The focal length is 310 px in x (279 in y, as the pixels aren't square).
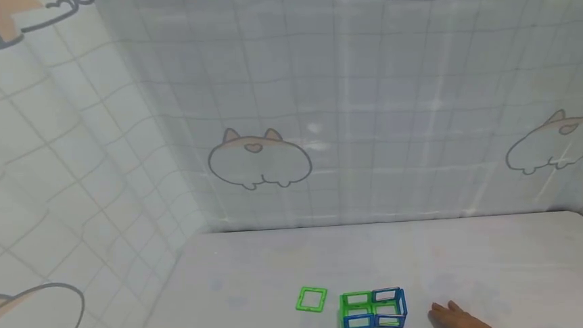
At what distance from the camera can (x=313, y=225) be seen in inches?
32.22

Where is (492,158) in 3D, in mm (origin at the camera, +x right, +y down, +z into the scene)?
(412, -16, 590)

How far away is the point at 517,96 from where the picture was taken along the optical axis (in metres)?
0.50

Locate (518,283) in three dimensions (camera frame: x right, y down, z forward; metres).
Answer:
(0.445, 0.261, 0.536)

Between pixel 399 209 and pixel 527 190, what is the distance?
0.30m

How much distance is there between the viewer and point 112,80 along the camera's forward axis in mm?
573

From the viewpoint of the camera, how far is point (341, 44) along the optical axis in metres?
0.49

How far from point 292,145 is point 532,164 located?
20.00 inches

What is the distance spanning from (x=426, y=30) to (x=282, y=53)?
22.0 centimetres

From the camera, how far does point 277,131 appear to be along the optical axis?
606 millimetres

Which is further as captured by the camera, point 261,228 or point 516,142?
point 261,228

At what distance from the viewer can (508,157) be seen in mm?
584

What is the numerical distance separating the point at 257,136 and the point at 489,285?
1.835 ft

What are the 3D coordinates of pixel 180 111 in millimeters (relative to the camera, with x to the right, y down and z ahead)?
(-193, -102, 619)

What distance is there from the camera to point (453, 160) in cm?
60.6

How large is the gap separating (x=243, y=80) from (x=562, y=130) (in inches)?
23.82

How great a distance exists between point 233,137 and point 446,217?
0.55 metres

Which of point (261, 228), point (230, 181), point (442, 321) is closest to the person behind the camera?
point (442, 321)

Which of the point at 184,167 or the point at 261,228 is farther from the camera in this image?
the point at 261,228

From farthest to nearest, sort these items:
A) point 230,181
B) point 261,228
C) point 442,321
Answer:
point 261,228 > point 230,181 > point 442,321

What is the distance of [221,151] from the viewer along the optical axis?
65.8 cm

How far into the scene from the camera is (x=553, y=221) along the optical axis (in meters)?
0.66

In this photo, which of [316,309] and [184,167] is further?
[184,167]
